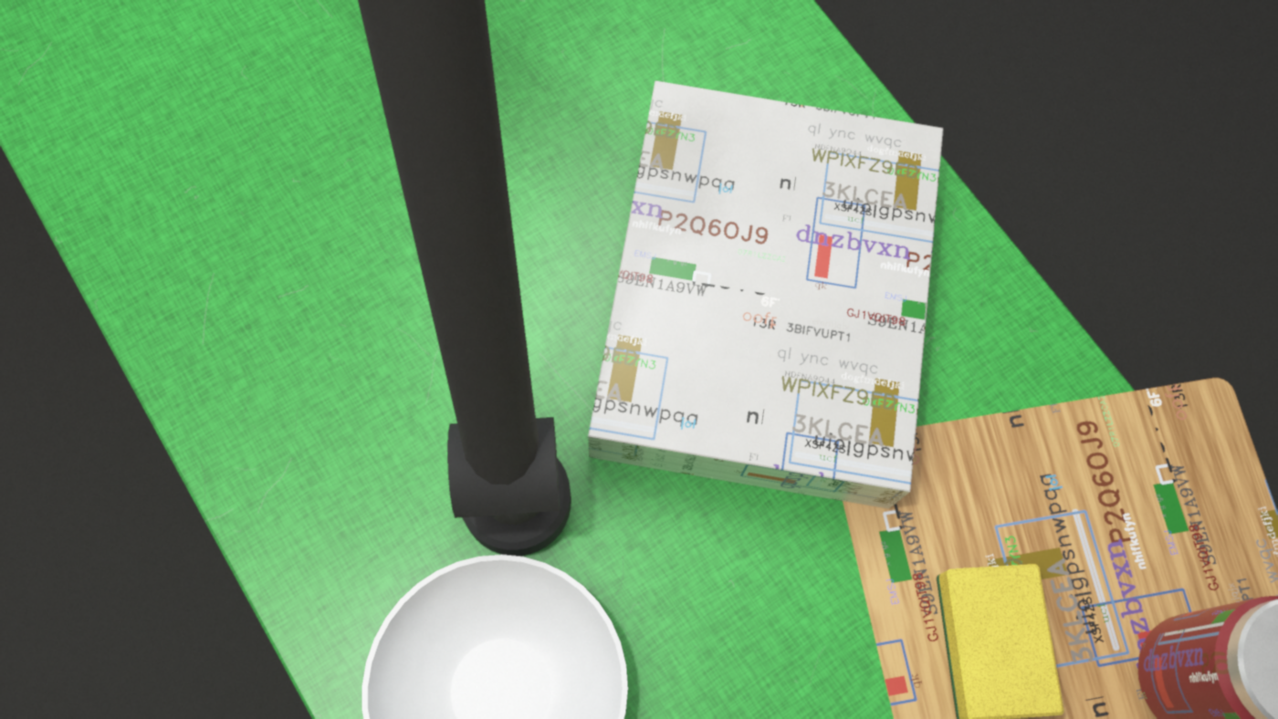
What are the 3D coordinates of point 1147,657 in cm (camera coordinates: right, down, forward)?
(32.4, 19.0, 71.5)

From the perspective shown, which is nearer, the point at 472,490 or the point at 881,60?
the point at 472,490

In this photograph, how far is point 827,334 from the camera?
738 mm

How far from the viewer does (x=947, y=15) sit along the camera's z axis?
1.65 m

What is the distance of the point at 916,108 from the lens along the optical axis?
62.92 inches

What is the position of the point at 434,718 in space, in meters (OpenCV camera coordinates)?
(-0.128, 0.224, 0.701)

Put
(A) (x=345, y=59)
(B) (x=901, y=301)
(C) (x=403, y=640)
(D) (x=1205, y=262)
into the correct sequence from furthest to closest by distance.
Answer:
(D) (x=1205, y=262) → (A) (x=345, y=59) → (B) (x=901, y=301) → (C) (x=403, y=640)

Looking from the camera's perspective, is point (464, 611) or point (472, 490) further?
point (464, 611)

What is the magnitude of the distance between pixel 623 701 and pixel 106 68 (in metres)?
0.60

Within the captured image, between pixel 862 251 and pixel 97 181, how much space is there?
0.55 metres

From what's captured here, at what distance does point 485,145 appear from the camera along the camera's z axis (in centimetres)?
42.2

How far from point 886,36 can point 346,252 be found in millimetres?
1081

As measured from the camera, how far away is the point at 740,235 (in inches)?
29.87

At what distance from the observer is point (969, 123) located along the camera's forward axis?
1.59 meters

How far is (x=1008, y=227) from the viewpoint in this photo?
60.73 inches

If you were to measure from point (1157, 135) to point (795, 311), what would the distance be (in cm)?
110.2

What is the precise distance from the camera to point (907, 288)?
0.75 m
